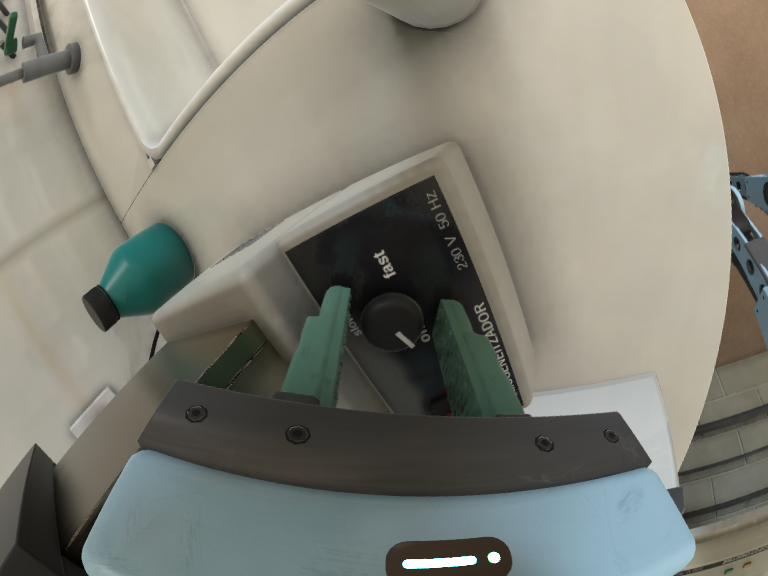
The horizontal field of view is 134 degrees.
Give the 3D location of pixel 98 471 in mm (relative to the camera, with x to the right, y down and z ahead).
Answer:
(-112, 72, 80)

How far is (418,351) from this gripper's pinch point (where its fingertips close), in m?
0.03

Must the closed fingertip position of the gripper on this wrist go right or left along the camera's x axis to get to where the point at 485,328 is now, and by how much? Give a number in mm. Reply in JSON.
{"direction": "right", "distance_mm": 49}

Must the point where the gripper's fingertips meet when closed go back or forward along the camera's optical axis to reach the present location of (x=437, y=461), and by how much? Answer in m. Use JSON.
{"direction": "back", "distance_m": 0.099}

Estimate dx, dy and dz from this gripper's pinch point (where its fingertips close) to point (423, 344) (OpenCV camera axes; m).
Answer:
(0.016, 0.018, 0.018)

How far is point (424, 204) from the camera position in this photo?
14.0 centimetres

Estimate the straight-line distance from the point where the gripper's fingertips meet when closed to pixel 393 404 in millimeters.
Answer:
68

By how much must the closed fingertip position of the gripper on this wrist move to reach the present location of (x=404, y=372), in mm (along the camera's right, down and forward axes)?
(7, 35, 25)

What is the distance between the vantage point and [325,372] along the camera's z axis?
0.302 ft

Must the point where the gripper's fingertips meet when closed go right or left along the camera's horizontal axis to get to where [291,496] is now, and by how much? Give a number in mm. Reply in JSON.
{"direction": "left", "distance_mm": 19}

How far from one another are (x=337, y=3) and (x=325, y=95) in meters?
0.06

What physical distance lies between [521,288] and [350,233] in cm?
13.6

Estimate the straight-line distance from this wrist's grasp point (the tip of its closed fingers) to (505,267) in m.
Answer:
0.09

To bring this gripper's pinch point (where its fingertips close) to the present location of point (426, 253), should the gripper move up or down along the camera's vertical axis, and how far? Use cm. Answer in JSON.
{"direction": "up", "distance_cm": 2.7}

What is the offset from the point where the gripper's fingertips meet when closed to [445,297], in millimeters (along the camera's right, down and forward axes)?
(26, -7, 7)

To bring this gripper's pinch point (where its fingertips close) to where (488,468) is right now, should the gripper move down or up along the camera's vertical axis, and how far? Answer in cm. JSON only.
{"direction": "down", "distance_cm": 2.2}

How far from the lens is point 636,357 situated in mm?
210

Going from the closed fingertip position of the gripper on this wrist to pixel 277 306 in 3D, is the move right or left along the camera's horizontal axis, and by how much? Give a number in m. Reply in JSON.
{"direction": "left", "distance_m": 0.051}

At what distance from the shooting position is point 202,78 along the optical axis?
330 mm

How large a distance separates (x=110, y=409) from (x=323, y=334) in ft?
0.52
